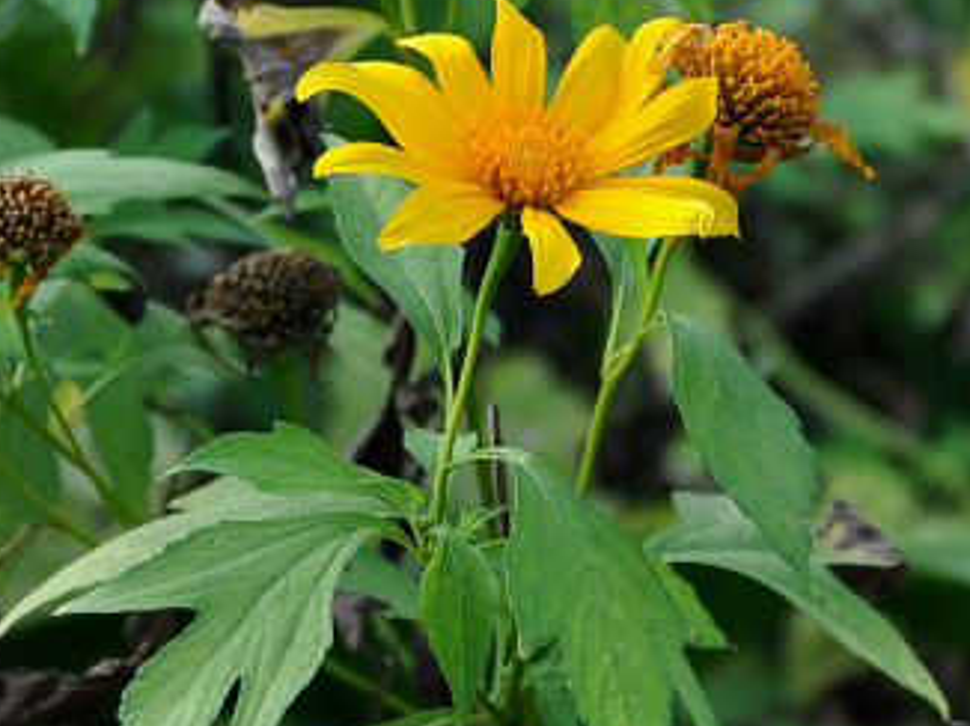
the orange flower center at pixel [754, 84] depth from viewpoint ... 66 cm
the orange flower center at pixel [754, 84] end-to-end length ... 3 cm
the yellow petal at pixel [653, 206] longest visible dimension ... 3 cm
